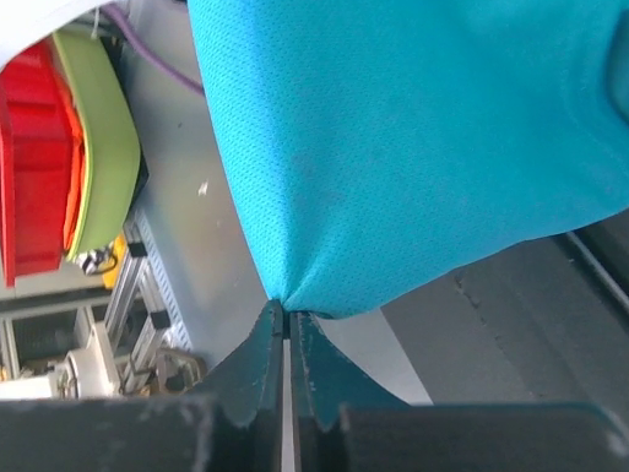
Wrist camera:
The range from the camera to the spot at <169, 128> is 62.1 centimetres.
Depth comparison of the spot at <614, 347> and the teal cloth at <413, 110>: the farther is the spot at <614, 347>.
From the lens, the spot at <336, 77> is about 14.6 centimetres away.
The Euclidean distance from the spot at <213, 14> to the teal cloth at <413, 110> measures 7.0 centimetres.
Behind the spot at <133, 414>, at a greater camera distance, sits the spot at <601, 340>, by 20.5 centimetres.
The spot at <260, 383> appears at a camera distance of 8.2 centimetres.
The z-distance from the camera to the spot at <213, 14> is 13.3 centimetres.
